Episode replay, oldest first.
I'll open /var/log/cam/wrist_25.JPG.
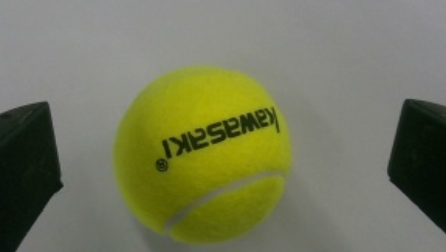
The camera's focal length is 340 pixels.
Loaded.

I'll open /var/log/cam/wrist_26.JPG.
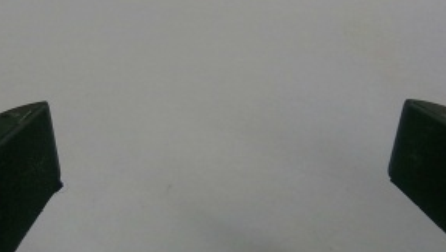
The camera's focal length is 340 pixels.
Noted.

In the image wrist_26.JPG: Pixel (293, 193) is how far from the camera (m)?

0.161

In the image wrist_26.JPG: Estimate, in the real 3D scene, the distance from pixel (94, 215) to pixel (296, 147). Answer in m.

0.109

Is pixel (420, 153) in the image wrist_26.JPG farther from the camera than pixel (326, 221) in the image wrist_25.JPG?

No

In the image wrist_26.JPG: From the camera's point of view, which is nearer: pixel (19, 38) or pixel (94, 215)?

pixel (94, 215)

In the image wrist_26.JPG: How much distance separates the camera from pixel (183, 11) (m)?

0.296

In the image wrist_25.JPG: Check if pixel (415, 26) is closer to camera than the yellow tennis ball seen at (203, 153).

No

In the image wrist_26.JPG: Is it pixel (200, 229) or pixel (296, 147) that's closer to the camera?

pixel (200, 229)

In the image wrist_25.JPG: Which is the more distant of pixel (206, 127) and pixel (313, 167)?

pixel (313, 167)

